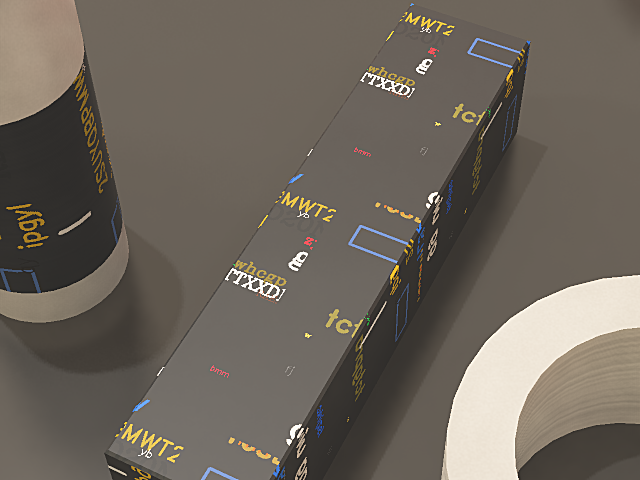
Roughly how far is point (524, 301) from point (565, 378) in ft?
0.194

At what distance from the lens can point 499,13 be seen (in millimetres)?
464

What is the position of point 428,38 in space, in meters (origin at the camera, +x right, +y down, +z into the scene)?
(0.034, -0.062, 0.395)

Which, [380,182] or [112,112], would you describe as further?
[112,112]

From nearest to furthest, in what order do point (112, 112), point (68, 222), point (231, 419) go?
point (231, 419) < point (68, 222) < point (112, 112)

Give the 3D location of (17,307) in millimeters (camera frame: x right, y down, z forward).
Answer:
(-90, 20, 378)

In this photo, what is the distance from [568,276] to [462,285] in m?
0.033

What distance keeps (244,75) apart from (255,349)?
0.149 meters

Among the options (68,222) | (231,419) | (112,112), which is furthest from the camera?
(112,112)

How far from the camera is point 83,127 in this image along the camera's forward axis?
0.339m

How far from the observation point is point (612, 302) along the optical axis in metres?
0.326

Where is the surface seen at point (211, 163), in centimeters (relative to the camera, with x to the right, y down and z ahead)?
(-3.6, -2.5, 42.2)

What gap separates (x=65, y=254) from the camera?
0.363m

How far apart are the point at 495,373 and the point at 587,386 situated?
0.039 metres

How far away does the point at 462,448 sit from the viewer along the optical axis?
0.986ft

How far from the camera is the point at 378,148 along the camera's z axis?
1.205 feet

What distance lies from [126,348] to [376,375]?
0.075m

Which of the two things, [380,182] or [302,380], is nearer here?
[302,380]

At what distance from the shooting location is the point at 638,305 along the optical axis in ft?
1.066

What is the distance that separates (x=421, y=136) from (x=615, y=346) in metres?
0.085

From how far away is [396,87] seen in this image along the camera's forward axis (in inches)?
15.05

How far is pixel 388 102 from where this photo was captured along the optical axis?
0.378 metres

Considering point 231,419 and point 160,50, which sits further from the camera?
point 160,50
